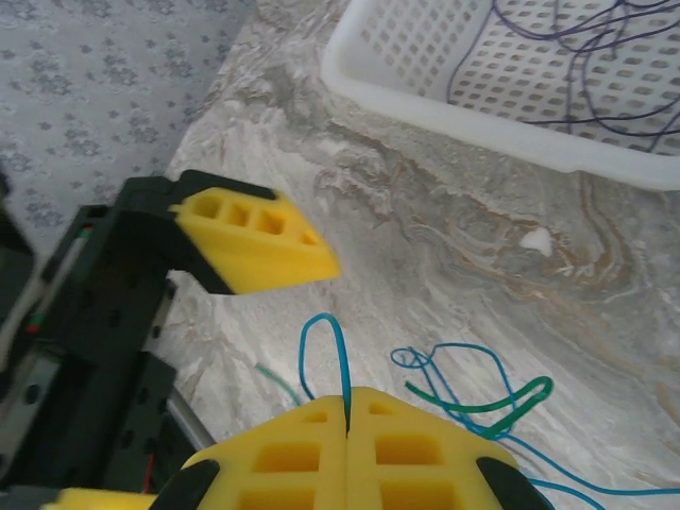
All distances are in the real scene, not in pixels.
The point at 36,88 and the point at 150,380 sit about 54.9 centimeters from each other.
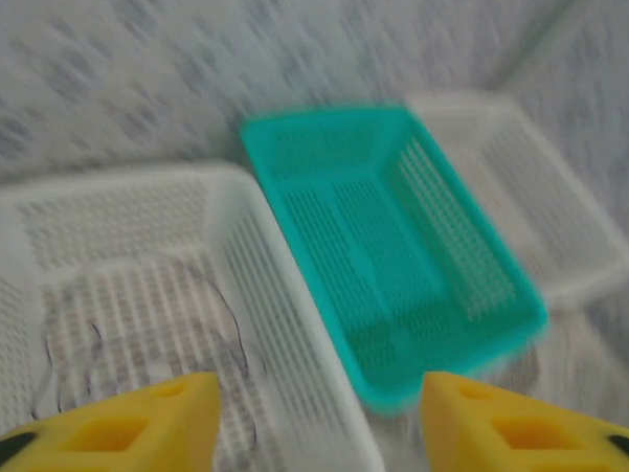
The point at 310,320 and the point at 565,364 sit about 43.7 centimeters from each other.
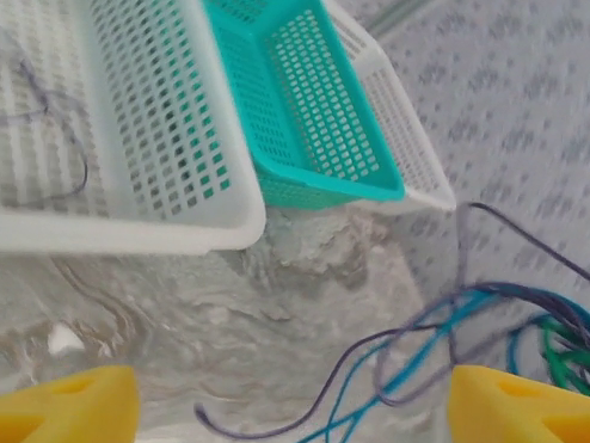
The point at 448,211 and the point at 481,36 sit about 29.3 centimeters from each other.
